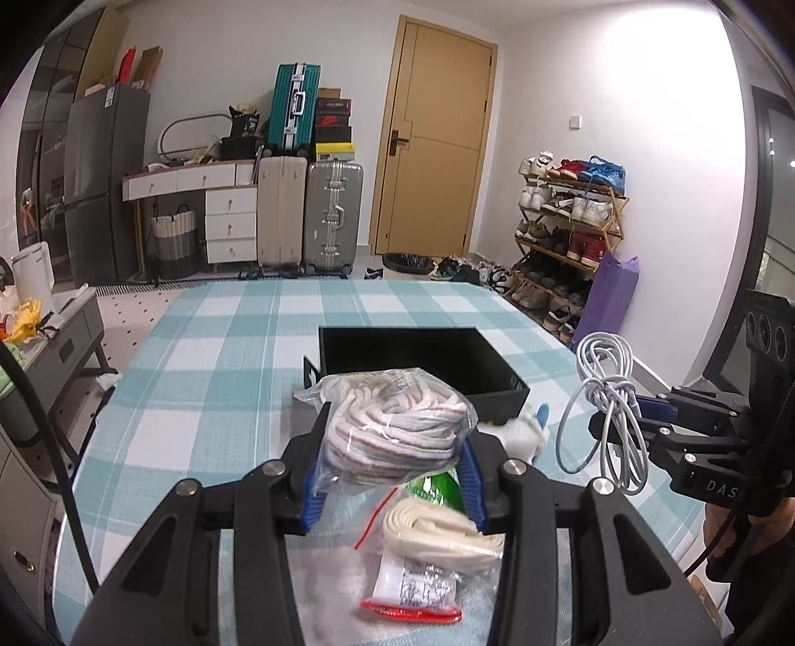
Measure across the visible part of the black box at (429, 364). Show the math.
True size ≈ 19.9 cm
Endpoints: (319, 344), (524, 383)
Size in pixels = sqrt((524 - 319)^2 + (383 - 344)^2) = 209 px
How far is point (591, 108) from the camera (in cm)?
118.5
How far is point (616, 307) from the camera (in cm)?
120.6
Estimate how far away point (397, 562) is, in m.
0.15
